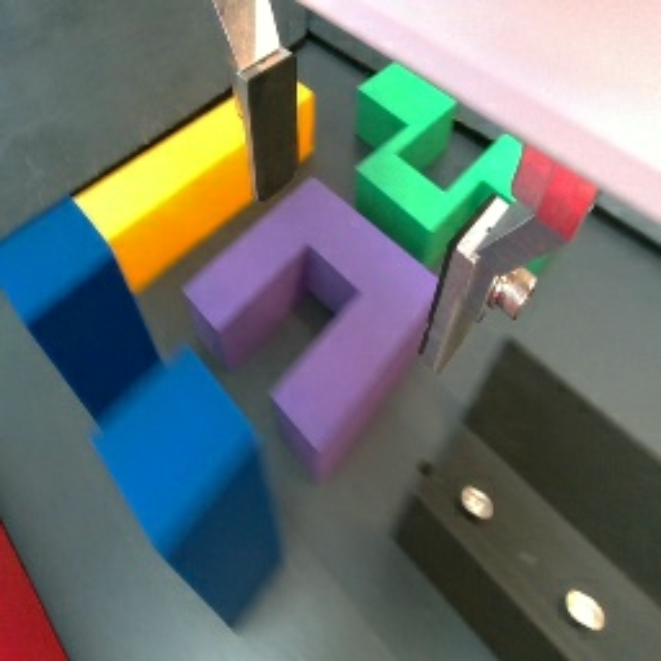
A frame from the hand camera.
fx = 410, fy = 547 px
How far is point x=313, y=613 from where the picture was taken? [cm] About 17.4 cm from the camera.
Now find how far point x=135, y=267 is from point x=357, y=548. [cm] Roughly 17.5 cm.
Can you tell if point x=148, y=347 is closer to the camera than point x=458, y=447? Yes.
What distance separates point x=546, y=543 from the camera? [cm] Somewhere near 18.1 cm.
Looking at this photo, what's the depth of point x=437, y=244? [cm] 25.3 cm.
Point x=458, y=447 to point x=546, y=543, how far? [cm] Straight line: 4.8 cm.
